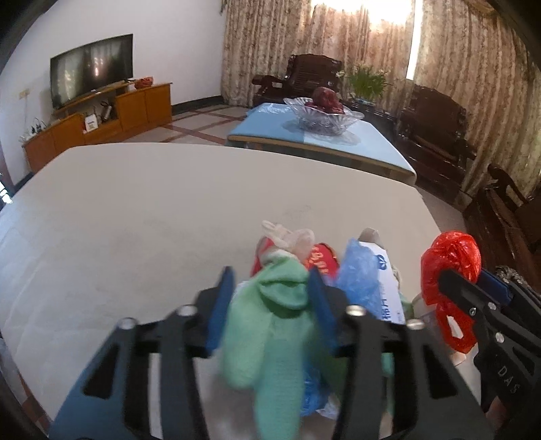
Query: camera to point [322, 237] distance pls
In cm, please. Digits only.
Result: 27.0
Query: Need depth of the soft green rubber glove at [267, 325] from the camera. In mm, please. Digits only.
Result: 104
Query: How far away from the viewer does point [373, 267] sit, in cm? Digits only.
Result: 13.3
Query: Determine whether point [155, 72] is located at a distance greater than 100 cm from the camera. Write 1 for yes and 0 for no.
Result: 1
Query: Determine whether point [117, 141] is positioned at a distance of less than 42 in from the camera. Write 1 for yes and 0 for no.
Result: 0
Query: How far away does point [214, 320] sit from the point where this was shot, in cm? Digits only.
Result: 7.4
